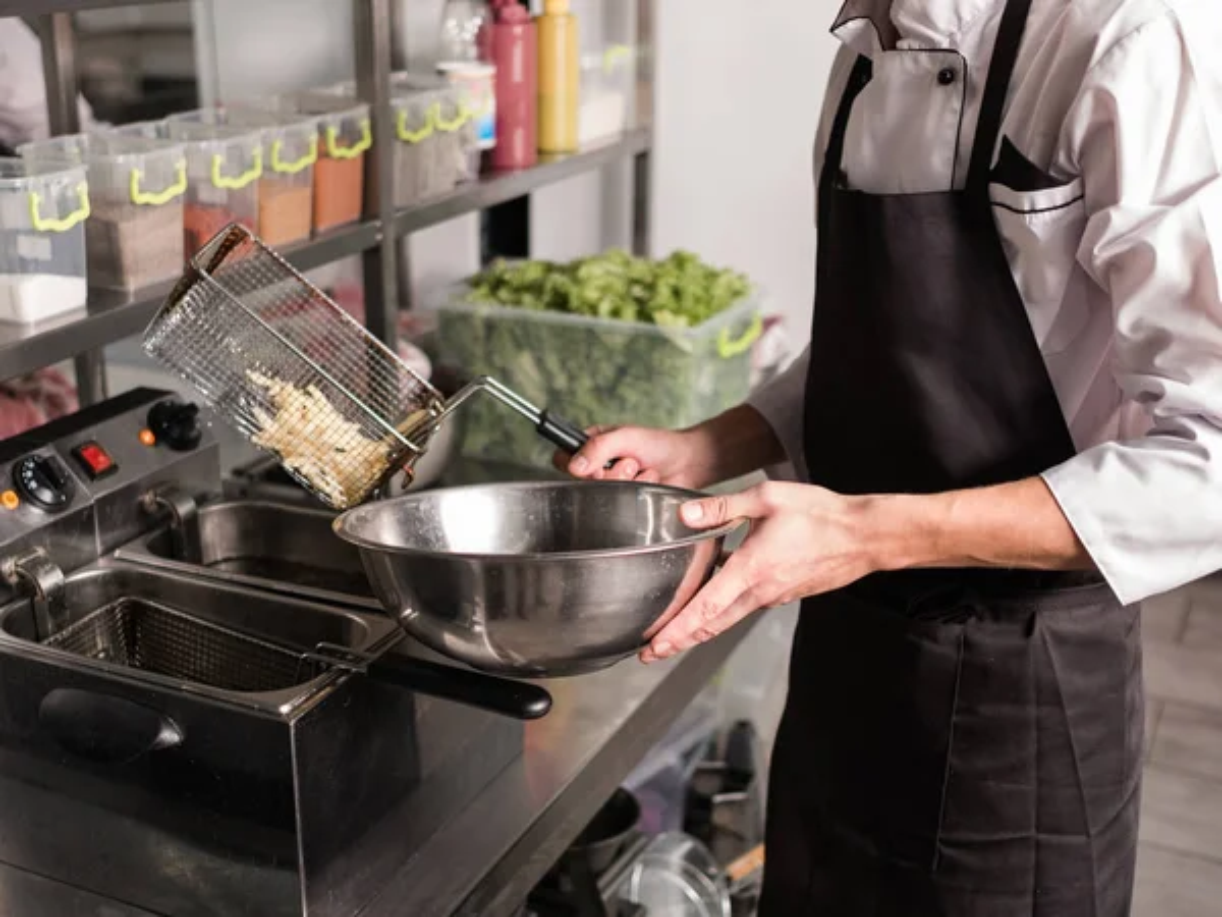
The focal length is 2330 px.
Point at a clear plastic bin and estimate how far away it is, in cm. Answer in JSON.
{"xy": [593, 371], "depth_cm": 236.6}
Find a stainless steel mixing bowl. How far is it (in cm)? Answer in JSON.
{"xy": [534, 571], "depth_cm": 145.0}
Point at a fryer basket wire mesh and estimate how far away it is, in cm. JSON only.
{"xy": [292, 369], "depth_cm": 170.7}
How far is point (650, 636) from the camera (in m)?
1.50
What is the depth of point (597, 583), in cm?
145.8
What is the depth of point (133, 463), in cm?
180.9
